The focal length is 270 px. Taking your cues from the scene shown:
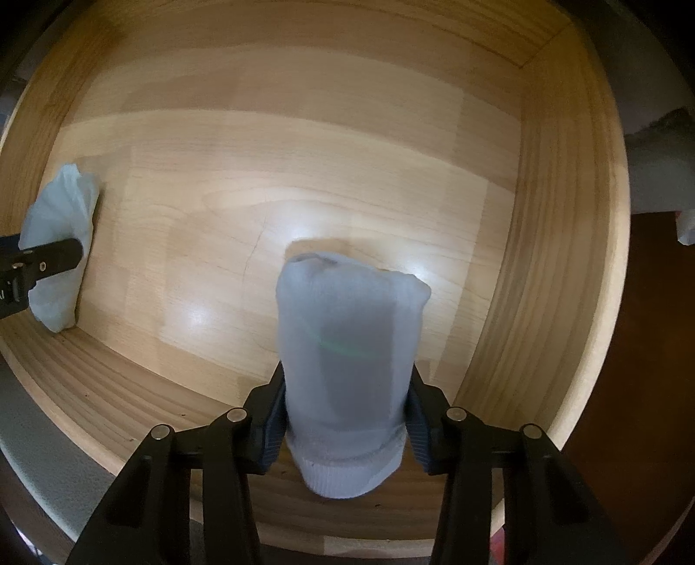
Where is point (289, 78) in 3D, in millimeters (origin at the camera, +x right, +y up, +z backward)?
(-33, 124, -114)

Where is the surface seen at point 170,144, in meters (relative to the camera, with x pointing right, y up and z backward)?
(-0.107, 0.091, -0.116)

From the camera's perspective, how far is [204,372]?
140mm

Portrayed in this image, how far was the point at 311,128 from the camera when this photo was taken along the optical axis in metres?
0.119

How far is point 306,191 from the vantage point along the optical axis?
4.91 inches

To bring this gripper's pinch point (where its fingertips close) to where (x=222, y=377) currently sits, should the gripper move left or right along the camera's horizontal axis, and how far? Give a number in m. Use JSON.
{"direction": "left", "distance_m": 0.075}

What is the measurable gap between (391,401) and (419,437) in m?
0.017

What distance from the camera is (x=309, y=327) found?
82mm

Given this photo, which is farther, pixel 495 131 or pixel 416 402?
pixel 495 131

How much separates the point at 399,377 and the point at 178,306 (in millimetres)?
125

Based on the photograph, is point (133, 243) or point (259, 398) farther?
point (133, 243)

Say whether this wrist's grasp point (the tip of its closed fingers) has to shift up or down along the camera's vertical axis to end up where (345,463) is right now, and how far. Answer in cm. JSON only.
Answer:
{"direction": "down", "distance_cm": 2.8}

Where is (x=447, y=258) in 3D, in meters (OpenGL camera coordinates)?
(0.053, 0.019, -0.134)

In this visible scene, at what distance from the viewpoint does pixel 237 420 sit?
0.070 metres

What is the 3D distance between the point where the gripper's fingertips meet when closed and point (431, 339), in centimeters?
4.8

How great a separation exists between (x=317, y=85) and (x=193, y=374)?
18.4 cm

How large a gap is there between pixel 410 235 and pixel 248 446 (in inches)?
4.57

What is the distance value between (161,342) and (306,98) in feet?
0.547

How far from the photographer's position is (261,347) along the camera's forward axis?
5.43 inches

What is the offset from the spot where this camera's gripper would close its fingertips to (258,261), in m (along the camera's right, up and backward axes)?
(-0.046, 0.053, -0.001)

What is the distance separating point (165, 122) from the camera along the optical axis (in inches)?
4.47

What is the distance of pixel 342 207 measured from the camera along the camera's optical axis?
0.127 m

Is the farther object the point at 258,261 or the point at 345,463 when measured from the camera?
the point at 258,261

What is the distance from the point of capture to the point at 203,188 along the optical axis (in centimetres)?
12.2

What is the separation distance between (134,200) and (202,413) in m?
0.138
